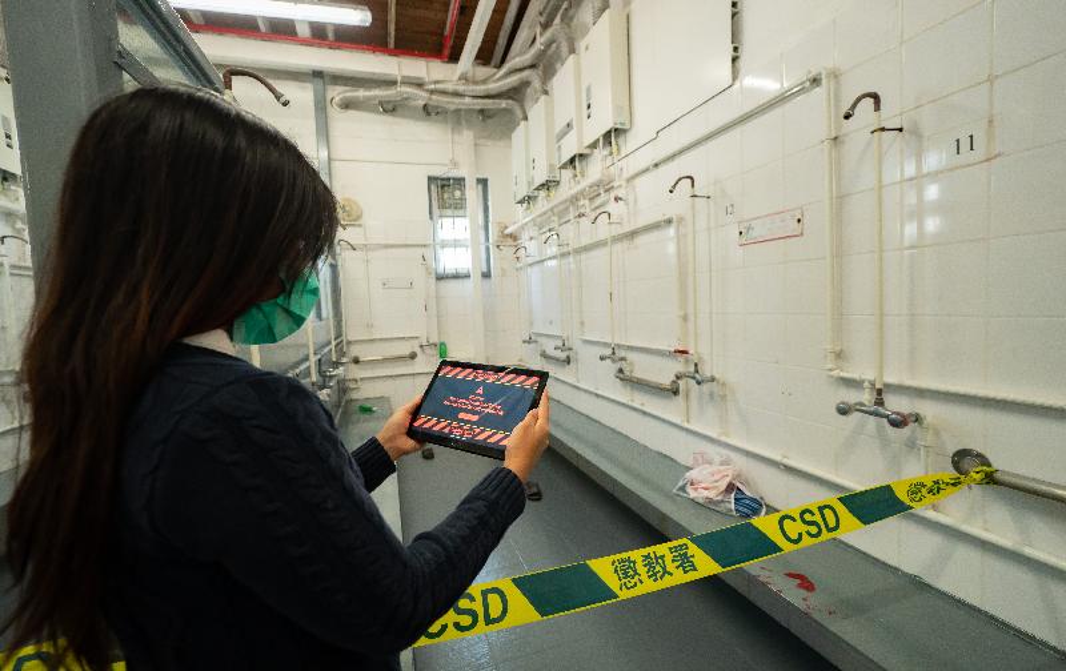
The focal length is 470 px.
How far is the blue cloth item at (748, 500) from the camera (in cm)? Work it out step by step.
Endpoints: (739, 484), (739, 517)
Physical size ≈ 15.7 cm
Size in pixels = 517 − 484 = 33 px
Depth = focal length × physical size / size in pixels = 470 × 15.7 / 33 = 223.6 cm
